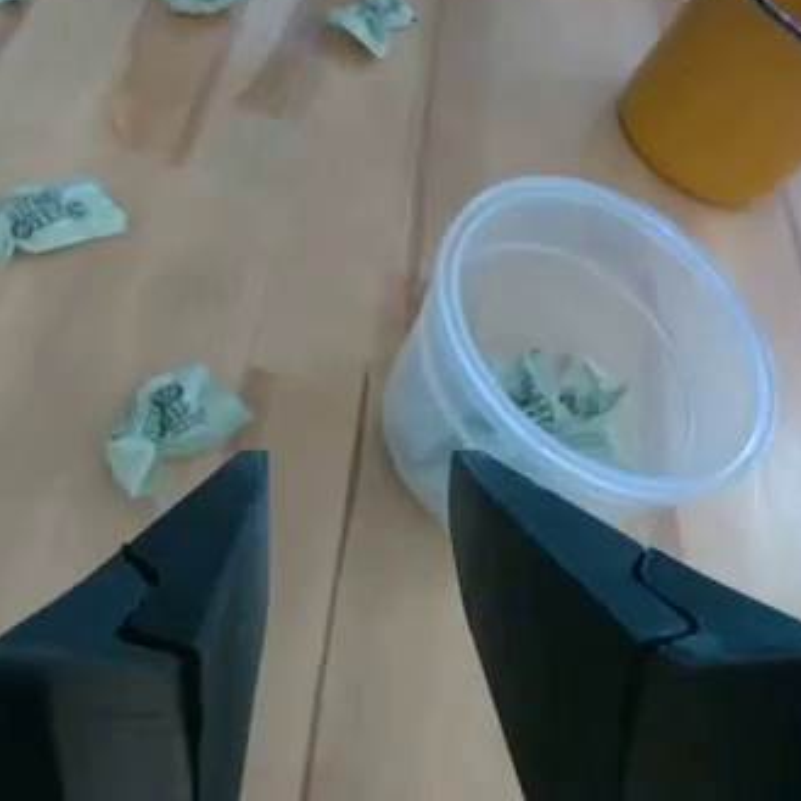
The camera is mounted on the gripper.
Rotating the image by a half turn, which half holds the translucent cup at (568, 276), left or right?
left

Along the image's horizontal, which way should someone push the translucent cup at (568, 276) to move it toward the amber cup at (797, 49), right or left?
right

